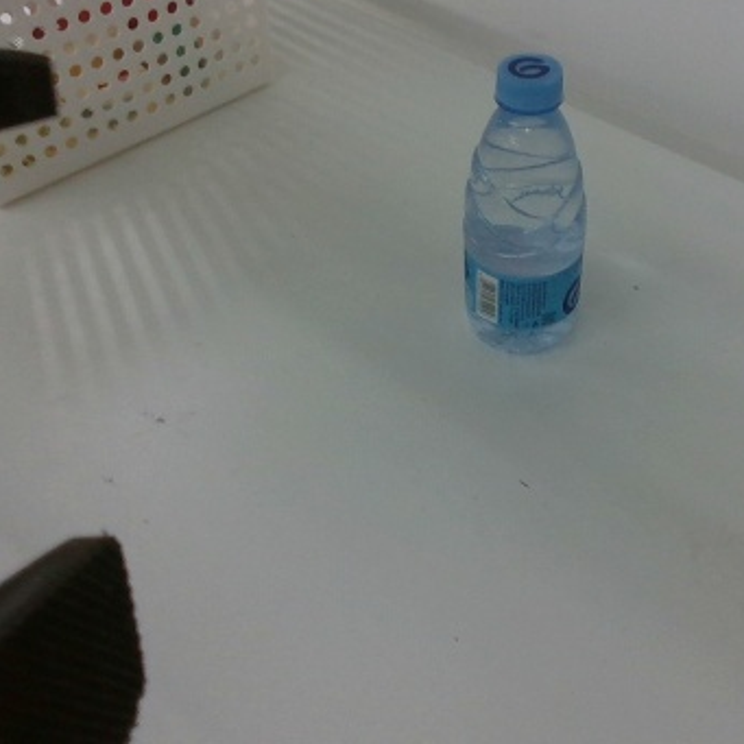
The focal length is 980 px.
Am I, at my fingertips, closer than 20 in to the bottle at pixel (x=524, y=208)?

yes

